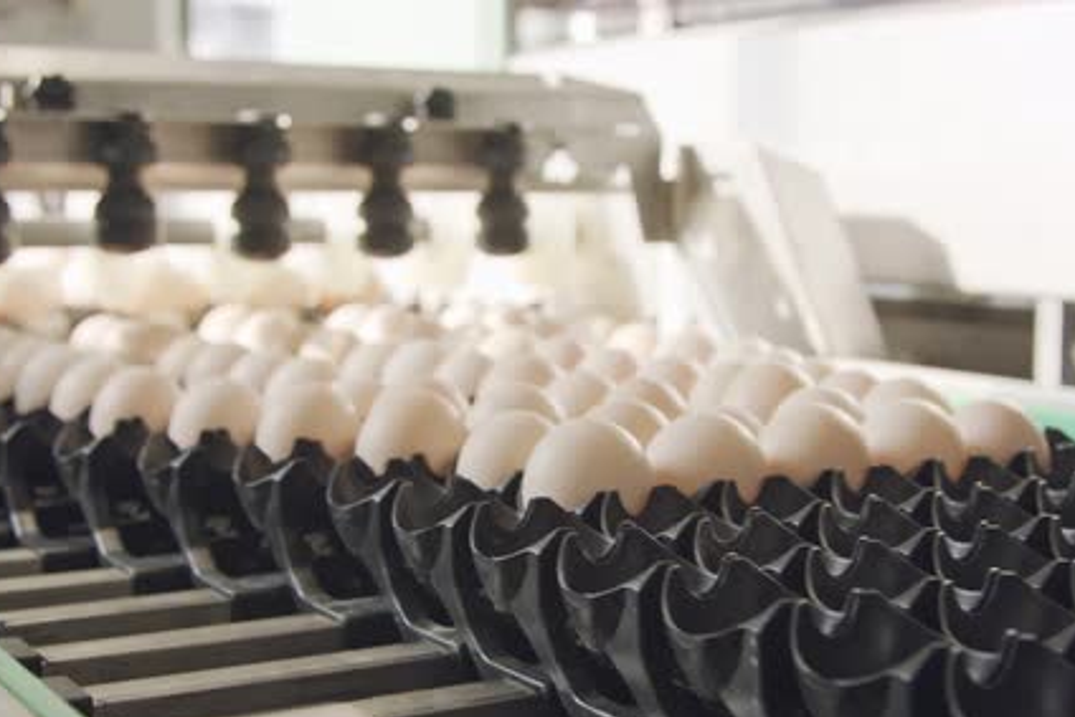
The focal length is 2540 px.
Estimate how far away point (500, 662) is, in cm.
88.8
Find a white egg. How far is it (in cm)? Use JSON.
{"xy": [586, 464], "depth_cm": 96.4}
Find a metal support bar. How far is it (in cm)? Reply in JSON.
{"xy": [275, 685], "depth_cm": 89.0}
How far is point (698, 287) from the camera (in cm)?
150.5
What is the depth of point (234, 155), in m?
1.34
